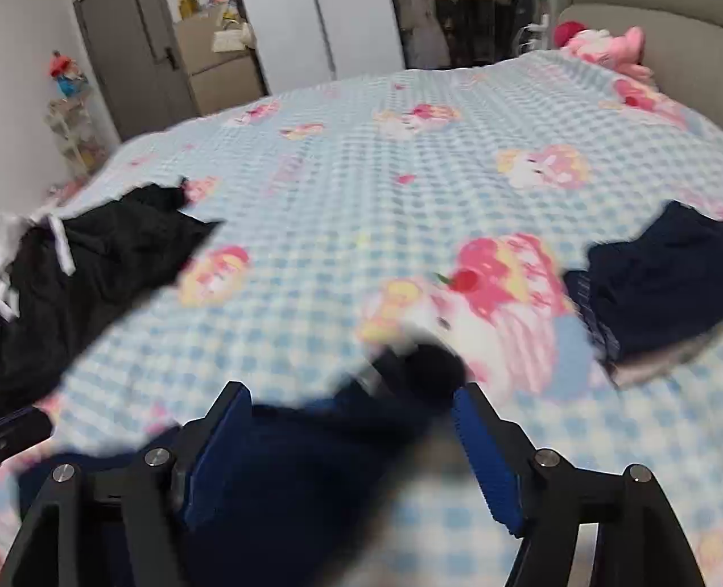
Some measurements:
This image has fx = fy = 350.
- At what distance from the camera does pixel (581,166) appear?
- Estimated at 42.1 cm.
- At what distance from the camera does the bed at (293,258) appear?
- Estimated at 40.5 cm.
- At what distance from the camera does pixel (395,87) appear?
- Estimated at 92.3 cm.
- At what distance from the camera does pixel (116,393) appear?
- Estimated at 28.6 cm.
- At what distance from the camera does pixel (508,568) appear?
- Estimated at 13.4 cm.
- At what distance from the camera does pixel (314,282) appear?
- Estimated at 36.4 cm.
